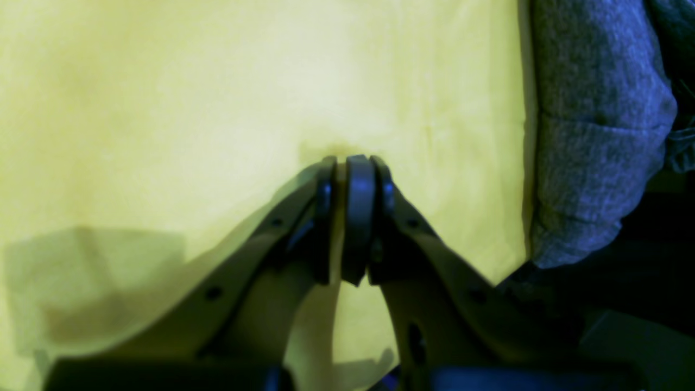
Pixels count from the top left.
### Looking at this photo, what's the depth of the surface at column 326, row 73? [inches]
Approx. 4.4 in.

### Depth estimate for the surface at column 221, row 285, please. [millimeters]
Approx. 63 mm.

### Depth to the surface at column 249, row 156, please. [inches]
Approx. 4.1 in.

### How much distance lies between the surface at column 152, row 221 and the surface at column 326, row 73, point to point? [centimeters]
Approx. 7.8 cm.

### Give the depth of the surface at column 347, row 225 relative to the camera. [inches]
Approx. 3.7 in.

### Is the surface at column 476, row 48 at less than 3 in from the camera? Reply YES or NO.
NO.

